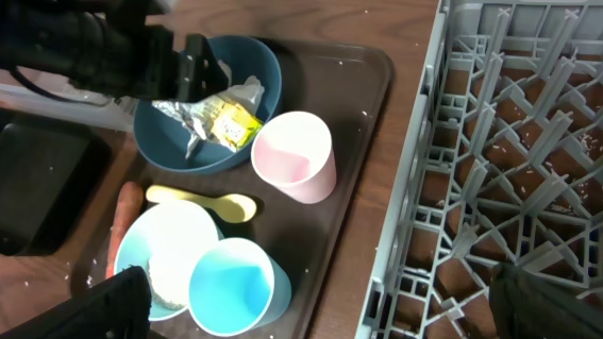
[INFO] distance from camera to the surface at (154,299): 0.373 m
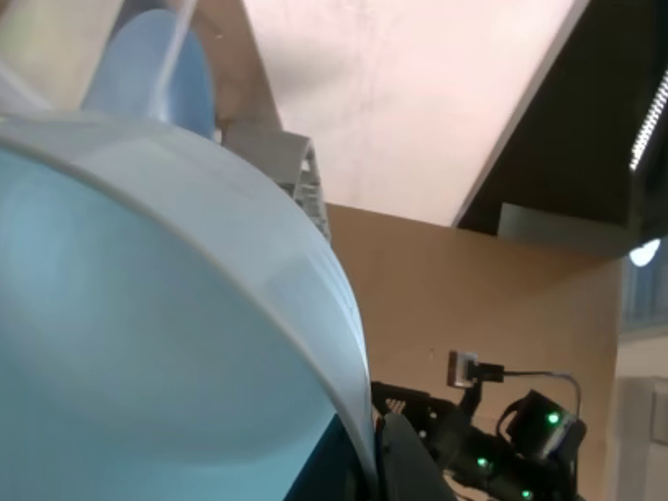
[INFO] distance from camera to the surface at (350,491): 0.067 m
